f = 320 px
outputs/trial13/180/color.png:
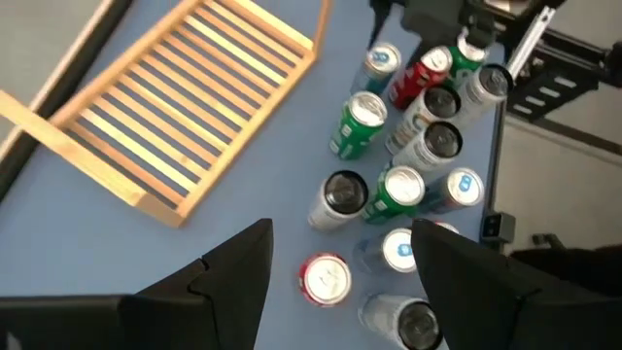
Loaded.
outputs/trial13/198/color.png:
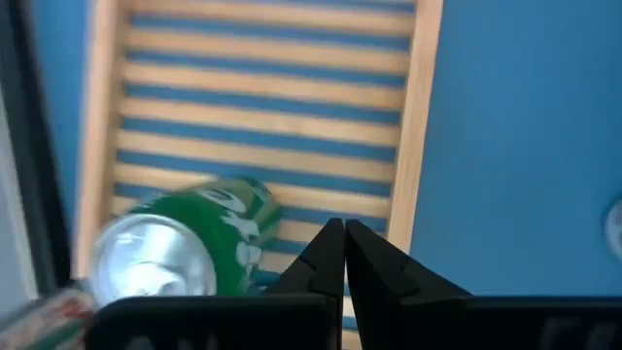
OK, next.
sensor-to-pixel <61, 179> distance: 26.4 centimeters.
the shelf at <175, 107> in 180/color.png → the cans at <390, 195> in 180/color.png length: 38.1 centimeters.
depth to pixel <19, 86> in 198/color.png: 25.4 centimeters.
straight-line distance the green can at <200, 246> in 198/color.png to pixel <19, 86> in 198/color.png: 25.0 centimeters.
